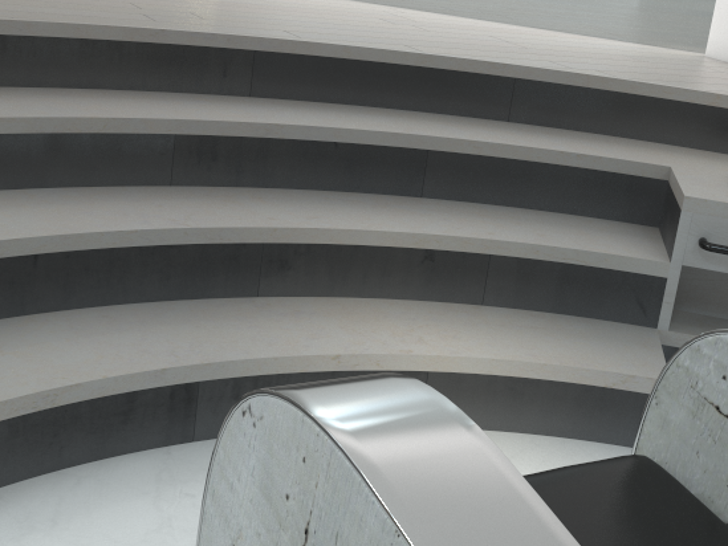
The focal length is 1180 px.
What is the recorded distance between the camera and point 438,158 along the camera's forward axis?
3157 millimetres

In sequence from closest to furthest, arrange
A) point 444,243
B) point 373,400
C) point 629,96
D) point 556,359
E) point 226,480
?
point 373,400 → point 226,480 → point 556,359 → point 444,243 → point 629,96

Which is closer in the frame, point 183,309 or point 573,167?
point 183,309

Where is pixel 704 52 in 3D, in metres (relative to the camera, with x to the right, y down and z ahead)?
(1.35, -0.88, 4.61)

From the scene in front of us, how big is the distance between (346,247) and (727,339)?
1408 millimetres

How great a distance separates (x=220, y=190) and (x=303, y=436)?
1.96 m

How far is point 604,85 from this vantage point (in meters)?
3.45

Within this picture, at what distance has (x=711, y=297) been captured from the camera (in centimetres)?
307

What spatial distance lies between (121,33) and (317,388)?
7.23ft

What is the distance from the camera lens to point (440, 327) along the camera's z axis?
9.00 ft

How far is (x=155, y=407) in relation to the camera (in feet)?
7.70

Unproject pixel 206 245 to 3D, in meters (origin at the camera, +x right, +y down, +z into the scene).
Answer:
(-0.36, -0.06, 2.68)

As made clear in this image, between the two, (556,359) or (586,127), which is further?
(586,127)

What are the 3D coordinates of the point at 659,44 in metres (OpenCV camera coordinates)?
(1.19, -0.92, 4.68)

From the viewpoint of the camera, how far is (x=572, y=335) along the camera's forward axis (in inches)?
110

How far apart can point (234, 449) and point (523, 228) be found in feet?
6.23

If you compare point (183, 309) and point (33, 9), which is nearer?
point (183, 309)

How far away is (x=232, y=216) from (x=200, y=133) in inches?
11.8

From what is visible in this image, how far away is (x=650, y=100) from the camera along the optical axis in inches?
136

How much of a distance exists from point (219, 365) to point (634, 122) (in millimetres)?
1666

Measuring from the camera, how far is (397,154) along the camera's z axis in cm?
313

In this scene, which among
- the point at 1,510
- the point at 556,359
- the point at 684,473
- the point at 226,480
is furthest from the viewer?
the point at 556,359

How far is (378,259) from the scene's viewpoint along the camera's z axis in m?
2.85
